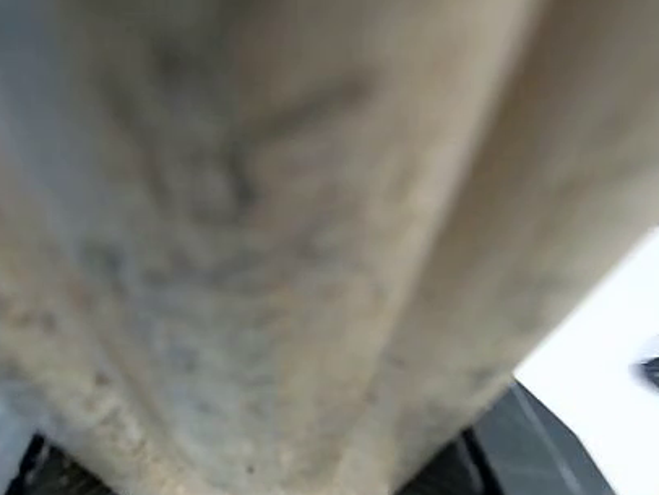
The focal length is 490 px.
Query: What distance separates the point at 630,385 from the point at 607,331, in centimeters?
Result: 4.9 centimeters
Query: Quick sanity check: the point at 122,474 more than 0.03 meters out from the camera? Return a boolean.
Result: true
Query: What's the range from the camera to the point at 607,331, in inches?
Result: 14.6 inches
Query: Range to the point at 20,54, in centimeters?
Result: 3.3 centimeters
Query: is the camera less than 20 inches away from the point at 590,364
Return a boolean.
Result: true
